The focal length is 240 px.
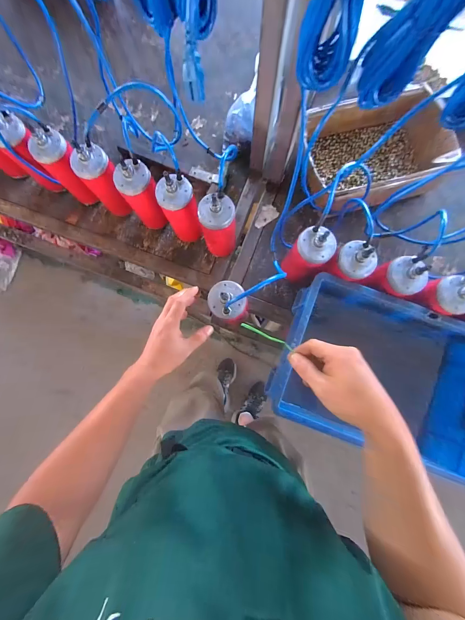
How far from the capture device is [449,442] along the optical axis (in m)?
0.498

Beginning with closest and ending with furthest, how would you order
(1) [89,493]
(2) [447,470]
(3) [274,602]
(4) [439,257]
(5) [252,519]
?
1. (3) [274,602]
2. (5) [252,519]
3. (1) [89,493]
4. (2) [447,470]
5. (4) [439,257]

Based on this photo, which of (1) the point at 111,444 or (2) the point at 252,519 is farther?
(1) the point at 111,444

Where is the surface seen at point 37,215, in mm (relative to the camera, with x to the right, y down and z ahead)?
(-537, -260, 664)

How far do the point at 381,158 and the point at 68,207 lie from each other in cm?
85.1

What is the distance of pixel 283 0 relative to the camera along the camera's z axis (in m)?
0.323

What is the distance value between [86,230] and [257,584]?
0.779 metres

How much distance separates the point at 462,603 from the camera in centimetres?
25.5

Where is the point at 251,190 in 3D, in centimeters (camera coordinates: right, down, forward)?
(5.3, -33.1, 66.8)

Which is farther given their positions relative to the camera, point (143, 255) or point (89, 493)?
point (143, 255)

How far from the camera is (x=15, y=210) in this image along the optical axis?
0.670m

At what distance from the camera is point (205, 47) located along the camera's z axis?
72.0 centimetres

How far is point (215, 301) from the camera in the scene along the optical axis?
46.4 cm

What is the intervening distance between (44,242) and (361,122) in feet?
3.169

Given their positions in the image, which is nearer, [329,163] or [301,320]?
[301,320]

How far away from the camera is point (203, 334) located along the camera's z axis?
0.447 m

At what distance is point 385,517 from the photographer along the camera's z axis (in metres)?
0.300

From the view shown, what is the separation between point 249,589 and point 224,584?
0.065 feet

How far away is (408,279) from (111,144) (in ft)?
2.816

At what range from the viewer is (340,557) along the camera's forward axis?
0.241 m

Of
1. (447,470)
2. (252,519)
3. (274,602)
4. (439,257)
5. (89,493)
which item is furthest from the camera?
(439,257)

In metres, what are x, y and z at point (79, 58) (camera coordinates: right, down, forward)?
(-0.441, -0.728, 0.697)

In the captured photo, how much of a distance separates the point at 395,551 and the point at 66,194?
3.070 feet
